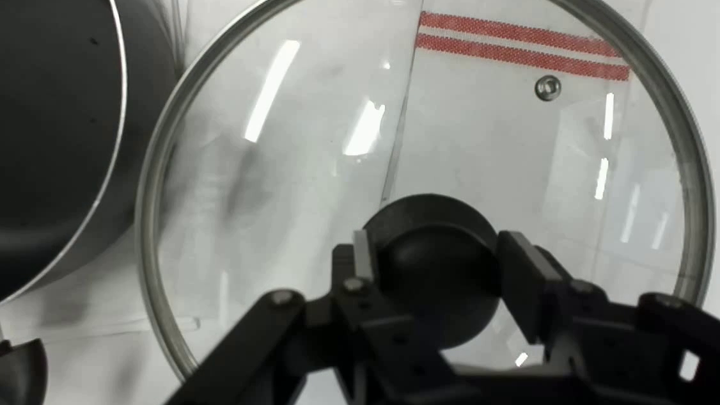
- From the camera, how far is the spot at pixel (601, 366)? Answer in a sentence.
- The estimated depth of the spot at pixel (601, 366) from the camera is 9.1 cm.
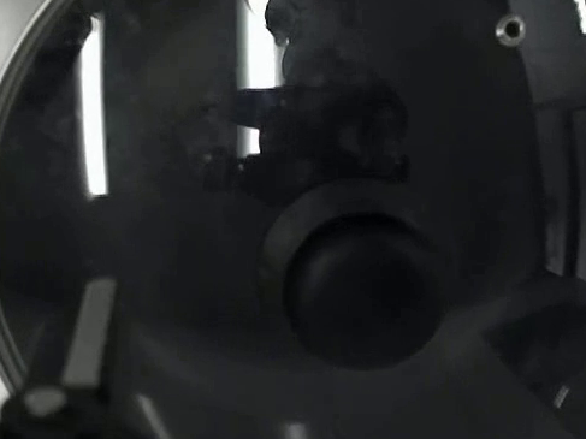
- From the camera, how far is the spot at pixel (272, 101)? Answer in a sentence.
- The estimated depth of the spot at pixel (272, 101) from the camera is 27.0 cm.
